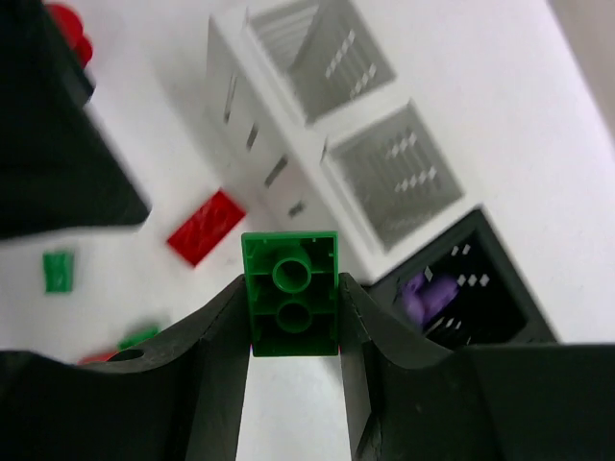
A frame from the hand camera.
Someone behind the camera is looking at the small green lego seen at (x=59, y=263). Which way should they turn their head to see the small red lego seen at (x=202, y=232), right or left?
Right

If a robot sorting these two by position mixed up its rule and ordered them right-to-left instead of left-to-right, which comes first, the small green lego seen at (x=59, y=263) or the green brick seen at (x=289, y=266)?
The green brick

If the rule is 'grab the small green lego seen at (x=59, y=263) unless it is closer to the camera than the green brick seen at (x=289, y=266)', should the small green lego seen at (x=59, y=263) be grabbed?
Yes

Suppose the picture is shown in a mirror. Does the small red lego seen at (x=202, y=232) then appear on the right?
Yes

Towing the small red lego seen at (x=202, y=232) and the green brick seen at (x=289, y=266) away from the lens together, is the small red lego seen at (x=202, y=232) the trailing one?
No

